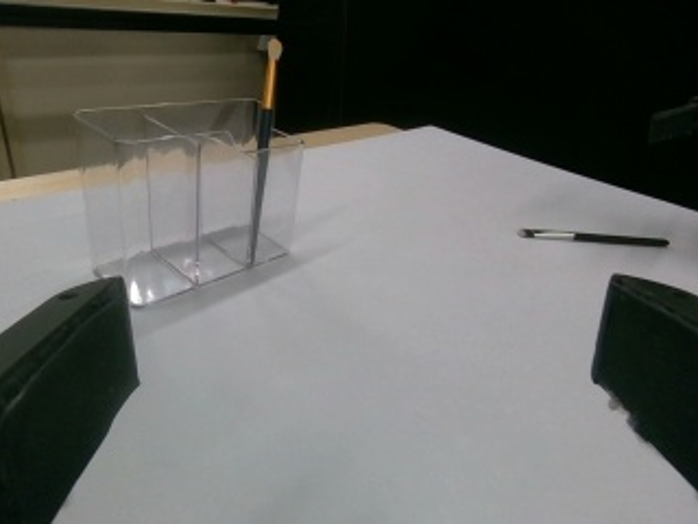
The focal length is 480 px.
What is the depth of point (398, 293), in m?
0.333
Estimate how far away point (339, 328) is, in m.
0.291
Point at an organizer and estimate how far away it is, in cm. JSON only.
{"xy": [173, 158], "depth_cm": 25.1}
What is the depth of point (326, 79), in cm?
157.8
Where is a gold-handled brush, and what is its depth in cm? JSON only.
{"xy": [267, 112], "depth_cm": 33.0}
